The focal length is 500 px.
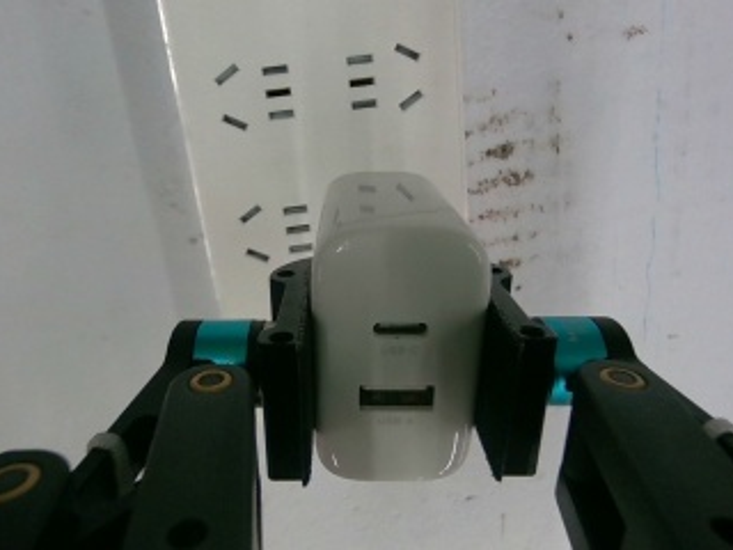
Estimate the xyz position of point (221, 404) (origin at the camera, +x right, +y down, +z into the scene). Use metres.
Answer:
(-0.019, 0.017, 0.063)

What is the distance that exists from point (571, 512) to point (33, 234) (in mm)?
194

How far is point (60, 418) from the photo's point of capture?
0.202 m

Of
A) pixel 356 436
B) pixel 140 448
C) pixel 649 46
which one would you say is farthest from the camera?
pixel 649 46

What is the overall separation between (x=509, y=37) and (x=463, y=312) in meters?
0.132

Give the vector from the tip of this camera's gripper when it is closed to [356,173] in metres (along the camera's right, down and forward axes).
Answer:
(-0.005, -0.038, 0.044)

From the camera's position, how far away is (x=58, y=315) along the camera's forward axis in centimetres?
18.9

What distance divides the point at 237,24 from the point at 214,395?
0.116 m

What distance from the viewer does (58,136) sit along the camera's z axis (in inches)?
6.65

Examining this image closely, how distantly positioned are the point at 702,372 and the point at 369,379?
0.674ft

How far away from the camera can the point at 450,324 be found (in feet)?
0.276

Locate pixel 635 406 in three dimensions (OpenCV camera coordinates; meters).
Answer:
(0.034, 0.017, 0.065)

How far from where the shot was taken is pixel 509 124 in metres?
0.185

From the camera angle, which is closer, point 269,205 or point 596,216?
point 269,205

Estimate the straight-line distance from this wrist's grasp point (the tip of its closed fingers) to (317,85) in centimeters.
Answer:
7.3

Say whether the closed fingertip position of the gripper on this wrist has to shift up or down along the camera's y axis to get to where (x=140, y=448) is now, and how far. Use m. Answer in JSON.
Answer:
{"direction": "down", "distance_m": 0.018}

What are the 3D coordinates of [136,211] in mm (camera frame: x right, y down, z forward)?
(-86, -23, 180)

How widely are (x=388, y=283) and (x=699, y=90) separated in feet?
0.573

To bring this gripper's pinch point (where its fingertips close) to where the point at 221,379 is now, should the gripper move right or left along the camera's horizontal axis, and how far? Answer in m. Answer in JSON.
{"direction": "left", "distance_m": 0.022}

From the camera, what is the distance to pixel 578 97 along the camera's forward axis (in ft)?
0.607

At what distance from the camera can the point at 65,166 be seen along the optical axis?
17.2 centimetres

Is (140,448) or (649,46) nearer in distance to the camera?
(140,448)

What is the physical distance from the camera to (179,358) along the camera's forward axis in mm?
78

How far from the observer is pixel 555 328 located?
0.085 metres

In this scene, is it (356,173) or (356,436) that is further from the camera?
(356,173)

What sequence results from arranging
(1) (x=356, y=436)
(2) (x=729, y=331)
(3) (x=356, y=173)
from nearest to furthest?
(1) (x=356, y=436)
(3) (x=356, y=173)
(2) (x=729, y=331)

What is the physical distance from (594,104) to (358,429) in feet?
0.515
